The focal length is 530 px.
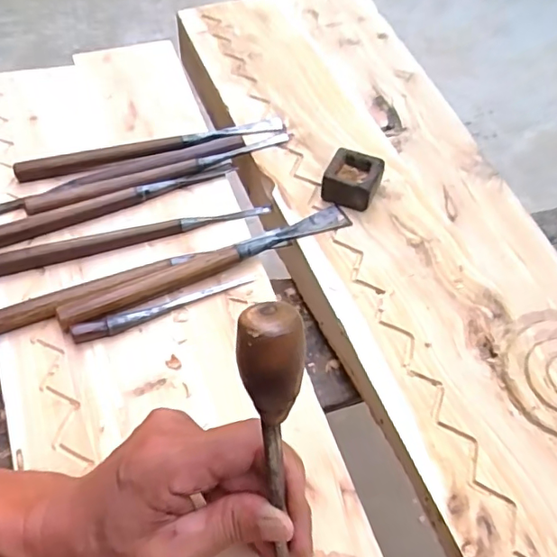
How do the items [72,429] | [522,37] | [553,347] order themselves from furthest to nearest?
[522,37] → [553,347] → [72,429]

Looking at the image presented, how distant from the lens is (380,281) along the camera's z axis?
438 millimetres

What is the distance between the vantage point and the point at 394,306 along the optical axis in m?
0.423

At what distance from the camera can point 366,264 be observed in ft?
1.475

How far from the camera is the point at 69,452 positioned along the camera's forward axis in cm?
35.2

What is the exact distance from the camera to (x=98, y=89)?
62.1 centimetres

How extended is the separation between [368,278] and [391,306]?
1.26 inches

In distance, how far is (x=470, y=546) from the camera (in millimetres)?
316

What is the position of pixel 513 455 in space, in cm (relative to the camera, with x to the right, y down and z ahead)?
(15.6, 11.7, 35.3)

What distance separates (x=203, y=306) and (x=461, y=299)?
0.208m

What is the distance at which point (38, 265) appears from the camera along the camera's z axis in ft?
1.458

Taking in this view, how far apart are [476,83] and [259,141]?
4.953 ft

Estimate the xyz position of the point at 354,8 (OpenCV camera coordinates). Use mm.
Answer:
(101, -360, 709)

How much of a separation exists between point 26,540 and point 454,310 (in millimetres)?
326

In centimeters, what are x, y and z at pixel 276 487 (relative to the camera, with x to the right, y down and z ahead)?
(-0.1, 9.8, 25.1)

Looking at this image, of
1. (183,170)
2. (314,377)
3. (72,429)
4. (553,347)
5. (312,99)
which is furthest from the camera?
(312,99)

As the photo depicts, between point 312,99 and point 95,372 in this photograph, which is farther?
point 312,99

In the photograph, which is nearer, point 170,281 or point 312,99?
point 170,281

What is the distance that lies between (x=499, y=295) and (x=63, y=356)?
1.127 ft

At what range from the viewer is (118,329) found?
1.326 ft

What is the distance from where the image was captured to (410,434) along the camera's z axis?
35.8cm

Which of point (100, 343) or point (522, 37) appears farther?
point (522, 37)
